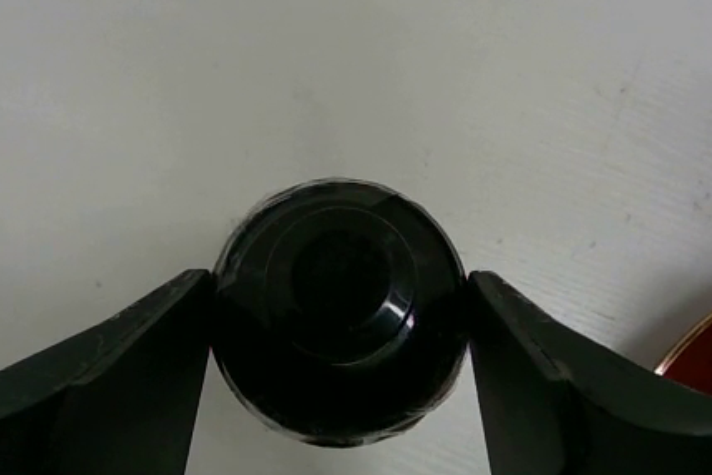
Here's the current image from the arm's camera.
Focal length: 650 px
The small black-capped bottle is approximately 5.3 cm in width.
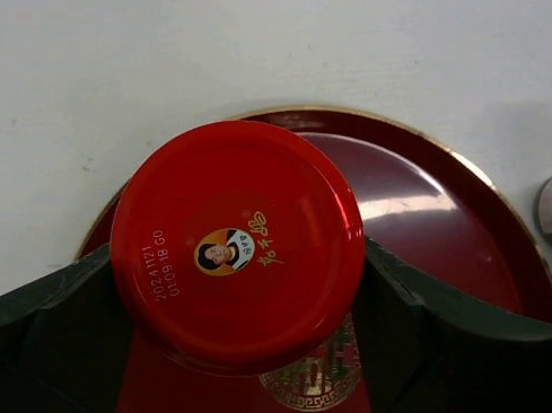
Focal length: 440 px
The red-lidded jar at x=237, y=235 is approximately 6.5 cm in width.
